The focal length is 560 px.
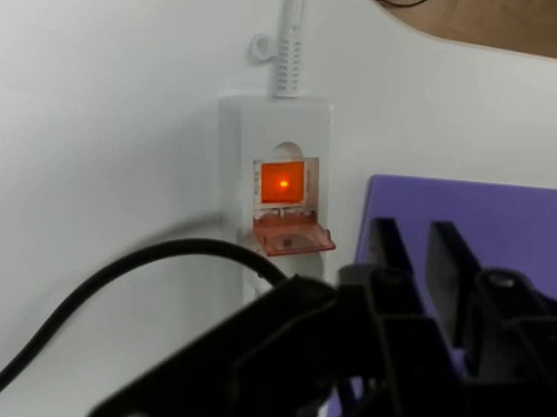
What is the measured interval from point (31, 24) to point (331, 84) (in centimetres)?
14.5

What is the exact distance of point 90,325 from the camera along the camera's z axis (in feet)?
0.978

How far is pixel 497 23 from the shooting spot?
3.855 feet

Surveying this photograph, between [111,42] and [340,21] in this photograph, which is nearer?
[111,42]

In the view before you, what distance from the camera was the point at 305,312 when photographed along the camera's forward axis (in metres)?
0.113

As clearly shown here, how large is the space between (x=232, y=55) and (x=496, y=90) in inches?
6.37

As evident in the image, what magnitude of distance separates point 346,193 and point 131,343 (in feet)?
0.473

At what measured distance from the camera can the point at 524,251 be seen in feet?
1.211

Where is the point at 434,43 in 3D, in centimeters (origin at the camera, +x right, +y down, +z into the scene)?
(8.8, -9.3, 30.6)

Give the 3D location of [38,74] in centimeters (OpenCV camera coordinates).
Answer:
(-10.8, -6.1, 25.7)

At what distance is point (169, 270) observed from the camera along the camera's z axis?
0.301m

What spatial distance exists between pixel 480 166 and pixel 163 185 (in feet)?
0.632

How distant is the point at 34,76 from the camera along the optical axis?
0.840ft

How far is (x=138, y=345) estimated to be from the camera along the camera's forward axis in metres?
0.309

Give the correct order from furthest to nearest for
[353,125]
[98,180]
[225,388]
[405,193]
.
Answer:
[405,193] > [353,125] > [98,180] > [225,388]

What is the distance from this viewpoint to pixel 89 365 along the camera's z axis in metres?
0.304

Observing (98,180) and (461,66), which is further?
(461,66)
